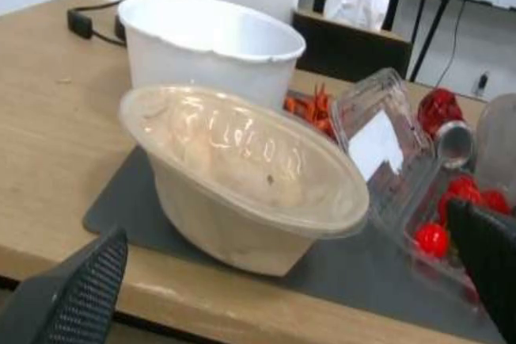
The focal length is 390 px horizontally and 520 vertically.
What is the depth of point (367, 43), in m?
0.694
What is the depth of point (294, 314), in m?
0.268
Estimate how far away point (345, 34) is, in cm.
69.0
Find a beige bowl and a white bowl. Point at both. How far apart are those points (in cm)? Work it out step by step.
Beige bowl: pixel (256, 185), depth ≈ 33.0 cm
White bowl: pixel (165, 41), depth ≈ 36.0 cm
Gap across the image ≈ 13.3 cm
Depth gap = 36.0 - 33.0 = 3.0 cm
Distance = √(gap across the image² + depth gap²) = √(13.3² + 3.0²) = 13.6 cm
